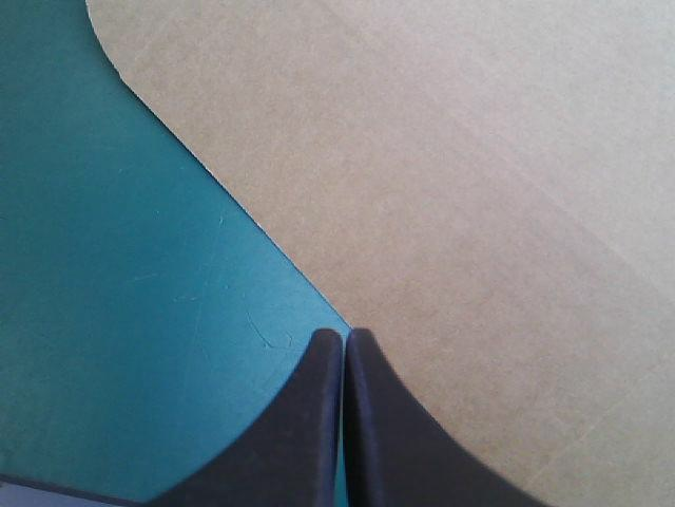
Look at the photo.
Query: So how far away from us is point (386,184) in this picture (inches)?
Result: 10.1
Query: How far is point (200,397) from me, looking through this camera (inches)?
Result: 8.9
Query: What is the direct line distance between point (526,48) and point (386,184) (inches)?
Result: 4.3
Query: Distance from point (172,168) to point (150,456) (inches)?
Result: 5.3
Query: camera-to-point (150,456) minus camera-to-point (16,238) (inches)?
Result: -1.4
